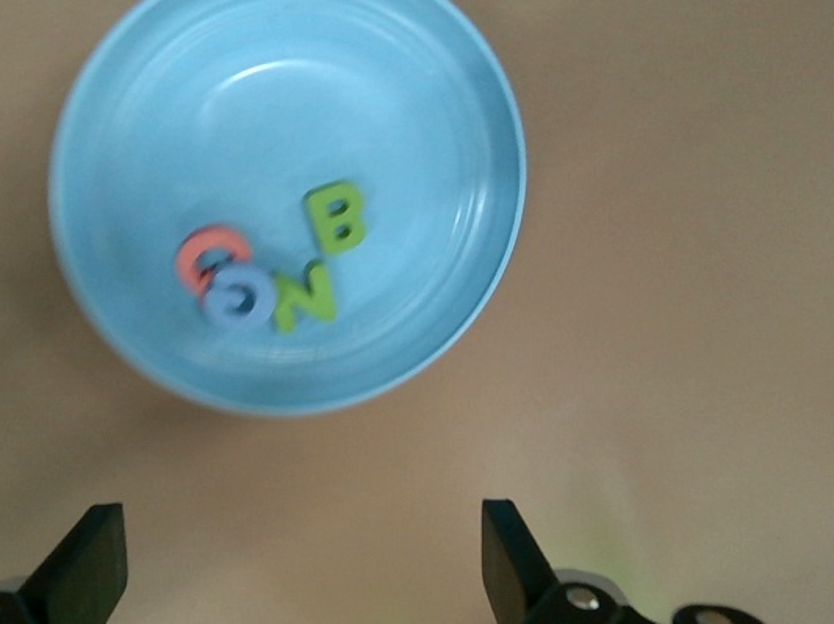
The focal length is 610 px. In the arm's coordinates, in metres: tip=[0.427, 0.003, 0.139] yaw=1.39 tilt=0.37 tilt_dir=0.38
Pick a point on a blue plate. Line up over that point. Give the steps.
Blue plate: at (277, 85)
Going straight down, the gripper lands at: (259, 312)
Gap right in the picture ≈ 0.015 m
Gap up in the picture ≈ 0.097 m
Picture right, in the arm's axes = (cos(yaw), sin(yaw)) = (cos(1.39), sin(1.39)) = (0.180, 0.984)
Picture up, in the arm's axes = (-sin(yaw), cos(yaw)) = (-0.984, 0.180)
Move = gap right * picture right + gap up * picture up = 0.015 * (0.180, 0.984) + 0.097 * (-0.984, 0.180) = (-0.093, 0.032) m
Goal = tip + move = (0.427, 0.003) + (-0.093, 0.032) = (0.334, 0.035) m
Distance to move = sqrt((-0.093)^2 + 0.032^2) = 0.098 m
Lined up already (within 0.02 m)? 0.098 >= 0.02, so no
